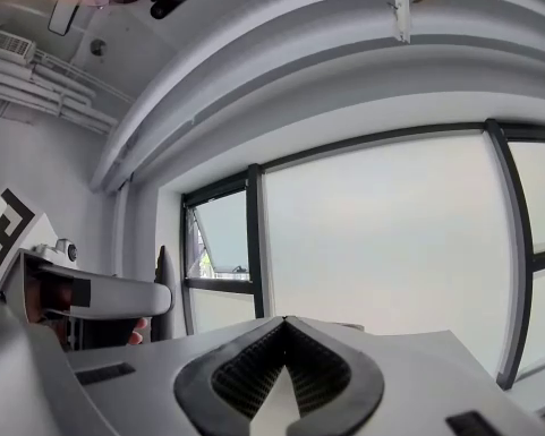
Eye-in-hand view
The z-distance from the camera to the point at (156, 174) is 1567 mm.
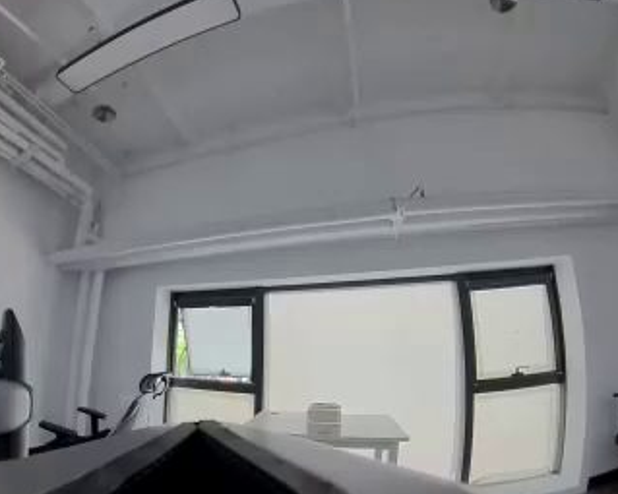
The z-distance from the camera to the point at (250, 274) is 2349 mm.
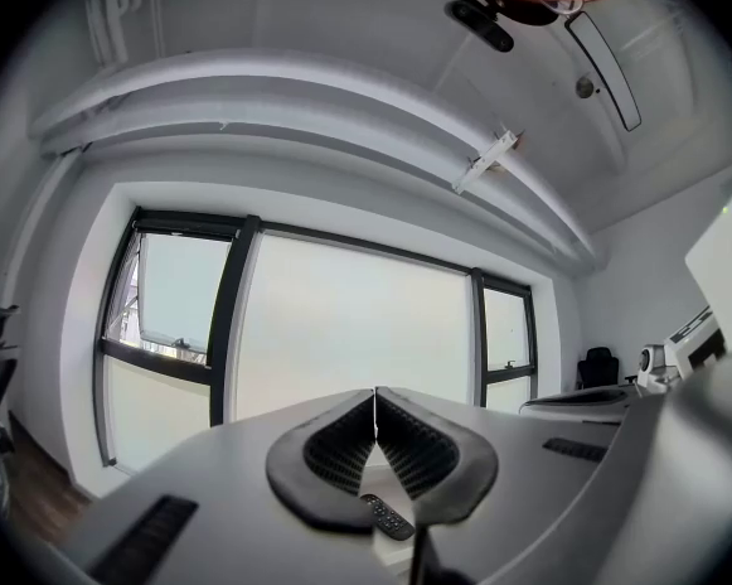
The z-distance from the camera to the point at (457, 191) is 938 mm.
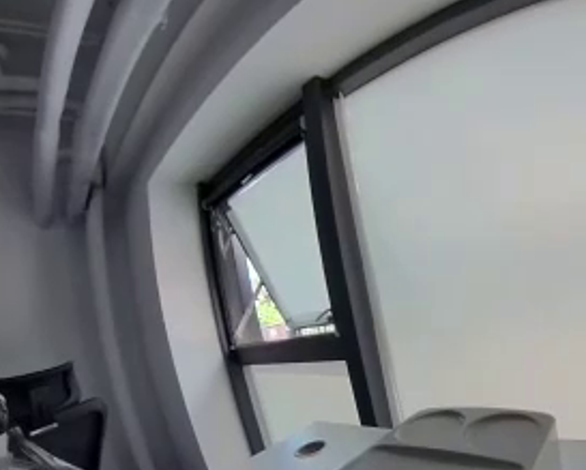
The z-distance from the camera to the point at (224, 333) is 1662 mm.
